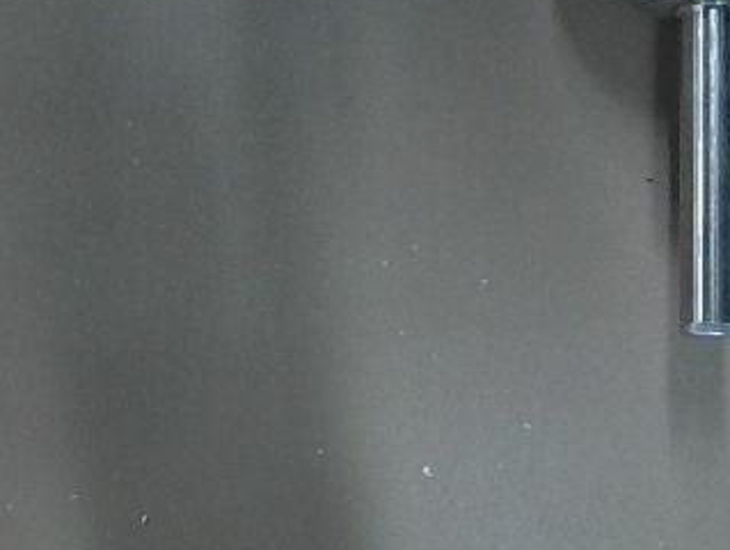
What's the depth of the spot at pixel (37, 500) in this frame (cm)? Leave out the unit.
37.1

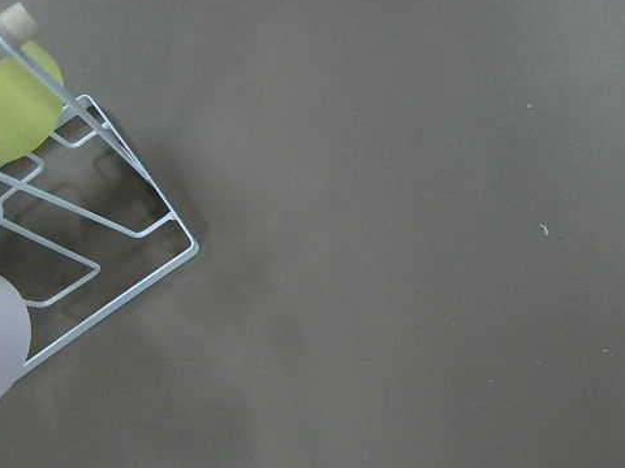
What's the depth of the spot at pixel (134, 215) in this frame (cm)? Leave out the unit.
40.7

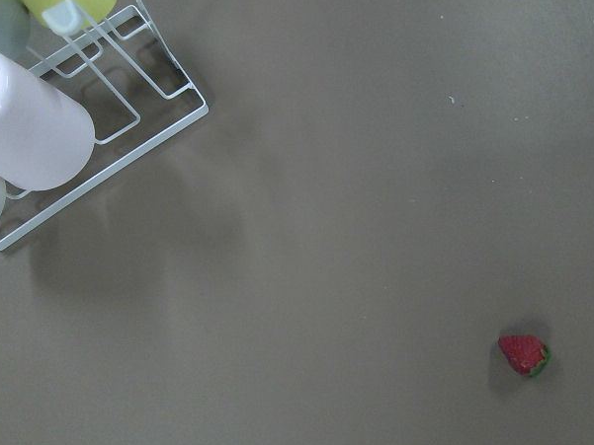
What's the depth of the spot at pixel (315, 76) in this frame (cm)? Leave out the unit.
43.2

